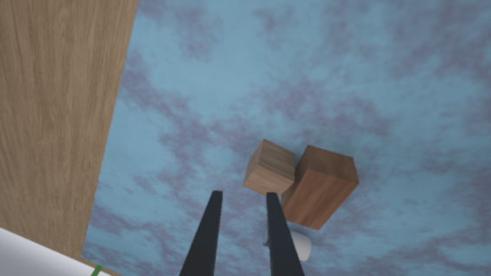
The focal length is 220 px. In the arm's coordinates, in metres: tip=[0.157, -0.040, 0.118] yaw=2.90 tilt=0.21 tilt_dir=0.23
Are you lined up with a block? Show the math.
Block: pixel (270, 169)
Going straight down, the gripper lands at: (263, 118)
Error right in the picture ≈ 0.011 m
Error up in the picture ≈ -0.025 m
Picture right, in the arm's axes = (cos(yaw), sin(yaw)) = (cos(2.90), sin(2.90)) = (-0.971, 0.239)
Picture up, in the arm's axes = (-sin(yaw), cos(yaw)) = (-0.239, -0.971)
Move = error right · picture right + error up · picture up = 0.011 · (-0.971, 0.239) + (-0.025) · (-0.239, -0.971) = (-0.005, 0.027) m
Target = tip + move = (0.157, -0.040) + (-0.005, 0.027) = (0.152, -0.013) m
Length of the move = √((-0.005)² + 0.027²) = 0.027 m
Lined up (within 0.02 m)? 0.027 ≥ 0.02, so no
